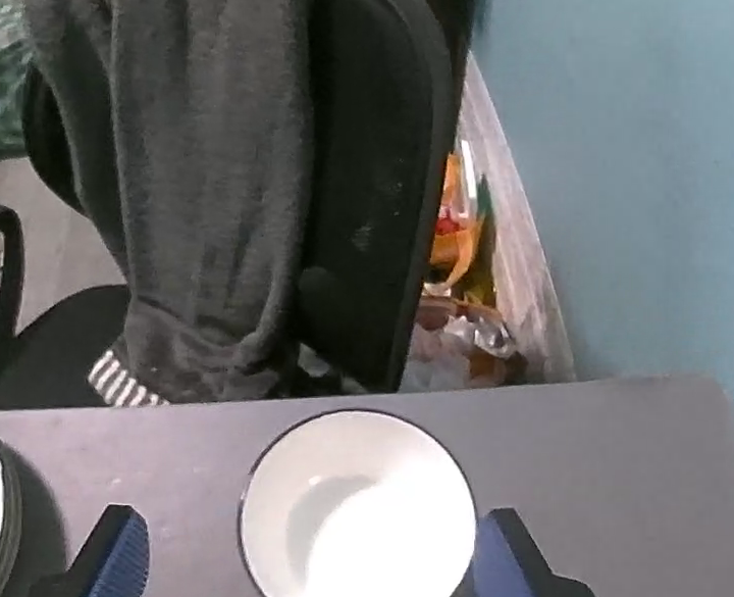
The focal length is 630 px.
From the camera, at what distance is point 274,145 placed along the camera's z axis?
444mm

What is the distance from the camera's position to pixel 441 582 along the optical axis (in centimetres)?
29.0

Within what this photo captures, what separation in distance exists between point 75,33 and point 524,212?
67.0 centimetres

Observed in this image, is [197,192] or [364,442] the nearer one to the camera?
[364,442]

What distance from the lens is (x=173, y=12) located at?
0.408m

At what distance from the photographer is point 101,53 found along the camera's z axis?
0.463m

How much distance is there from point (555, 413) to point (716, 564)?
6.28 inches

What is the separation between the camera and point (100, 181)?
0.561m

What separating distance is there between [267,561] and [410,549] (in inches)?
3.09

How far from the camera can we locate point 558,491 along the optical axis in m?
0.380

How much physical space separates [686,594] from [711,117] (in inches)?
13.51

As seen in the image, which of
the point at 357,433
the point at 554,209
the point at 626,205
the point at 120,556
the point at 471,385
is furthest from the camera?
the point at 471,385

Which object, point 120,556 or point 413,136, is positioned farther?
point 413,136

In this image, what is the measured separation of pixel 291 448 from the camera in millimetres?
311

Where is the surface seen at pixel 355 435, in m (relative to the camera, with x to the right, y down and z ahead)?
(-0.006, 0.071, 0.324)

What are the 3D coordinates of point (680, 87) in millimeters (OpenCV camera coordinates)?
(261, -179, 458)

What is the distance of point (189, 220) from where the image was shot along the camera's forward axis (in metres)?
0.537

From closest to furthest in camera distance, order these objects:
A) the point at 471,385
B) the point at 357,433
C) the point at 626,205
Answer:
the point at 357,433
the point at 626,205
the point at 471,385

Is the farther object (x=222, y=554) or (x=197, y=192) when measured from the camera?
(x=197, y=192)

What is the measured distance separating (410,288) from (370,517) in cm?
14.6

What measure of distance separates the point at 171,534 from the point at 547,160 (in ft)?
2.167

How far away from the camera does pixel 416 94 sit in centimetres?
36.7

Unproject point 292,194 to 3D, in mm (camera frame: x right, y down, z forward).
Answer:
(-55, -78, 464)
